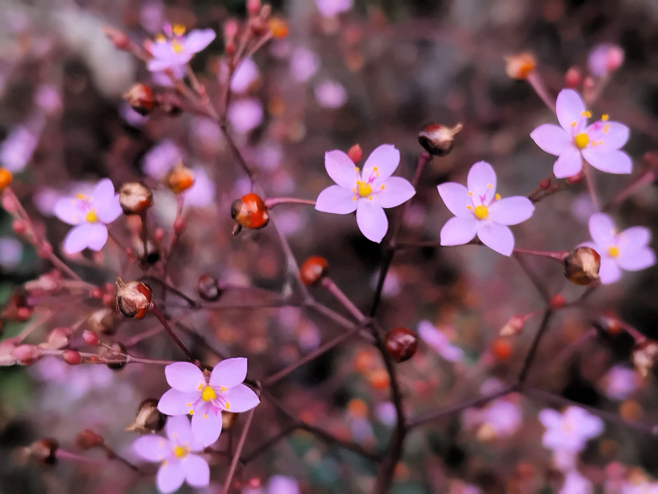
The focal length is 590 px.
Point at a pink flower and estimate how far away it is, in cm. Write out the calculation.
Position in the image: (583, 139)
Endpoints: (542, 124), (631, 164)
Size in the image = sqrt((631 - 542)^2 + (164 - 124)^2) = 98 px
Physical size: about 1.2 cm
Depth = focal length * physical size / size in the image = 590 * 1.2 / 98 = 7.2 cm
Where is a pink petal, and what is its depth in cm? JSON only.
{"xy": [608, 160], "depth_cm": 7.3}
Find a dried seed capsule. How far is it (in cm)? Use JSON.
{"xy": [438, 138], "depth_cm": 6.4}
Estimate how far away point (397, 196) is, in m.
0.069
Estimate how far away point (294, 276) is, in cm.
7.8
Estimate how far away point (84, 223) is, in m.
0.075
